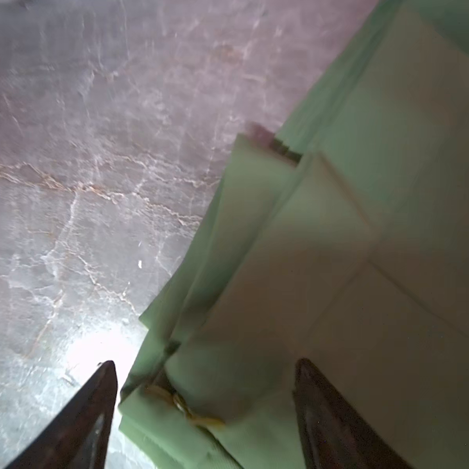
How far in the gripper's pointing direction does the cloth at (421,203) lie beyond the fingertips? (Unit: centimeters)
3.3 cm

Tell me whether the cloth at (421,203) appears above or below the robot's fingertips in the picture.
Above

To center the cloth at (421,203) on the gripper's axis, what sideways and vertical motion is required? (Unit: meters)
Right by 0.084 m, up by 0.051 m

